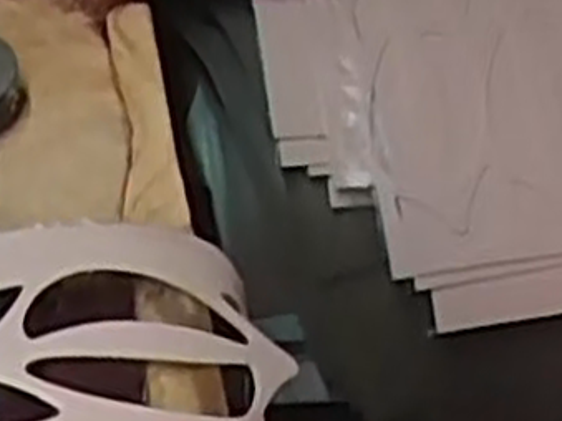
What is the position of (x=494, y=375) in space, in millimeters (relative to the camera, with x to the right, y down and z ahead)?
(149, 115, 882)

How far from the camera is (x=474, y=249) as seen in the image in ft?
2.535

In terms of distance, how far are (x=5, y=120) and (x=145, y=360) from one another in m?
0.180

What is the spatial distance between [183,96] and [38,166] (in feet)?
0.676

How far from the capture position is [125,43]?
2.276 feet

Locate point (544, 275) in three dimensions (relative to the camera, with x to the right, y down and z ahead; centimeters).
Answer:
(16.2, 4.0, 77.3)

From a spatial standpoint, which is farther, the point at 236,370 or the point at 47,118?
the point at 47,118

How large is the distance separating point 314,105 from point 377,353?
0.649 feet

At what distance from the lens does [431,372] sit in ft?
2.902

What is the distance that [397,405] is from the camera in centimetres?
90.9

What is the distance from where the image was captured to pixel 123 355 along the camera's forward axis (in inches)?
20.76

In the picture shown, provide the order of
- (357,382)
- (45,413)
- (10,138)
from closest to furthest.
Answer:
1. (45,413)
2. (10,138)
3. (357,382)

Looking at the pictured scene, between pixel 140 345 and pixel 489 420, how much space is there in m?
0.446

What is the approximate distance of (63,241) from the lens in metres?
0.554

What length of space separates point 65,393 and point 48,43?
273 mm

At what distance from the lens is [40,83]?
67.9 cm

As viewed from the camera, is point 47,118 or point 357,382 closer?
point 47,118

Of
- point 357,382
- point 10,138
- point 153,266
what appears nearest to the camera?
point 153,266

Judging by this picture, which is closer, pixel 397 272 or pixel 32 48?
pixel 32 48

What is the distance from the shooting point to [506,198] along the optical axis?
0.785 m

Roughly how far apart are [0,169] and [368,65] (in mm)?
267

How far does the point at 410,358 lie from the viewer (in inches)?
34.61

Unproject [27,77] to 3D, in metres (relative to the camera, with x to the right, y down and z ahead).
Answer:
(-0.144, -0.076, 0.683)
